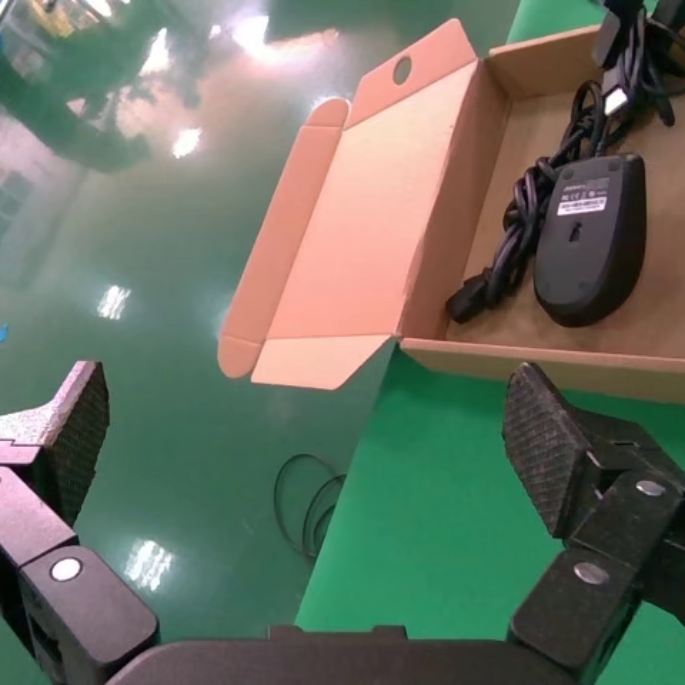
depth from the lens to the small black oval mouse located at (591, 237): 0.366 meters.
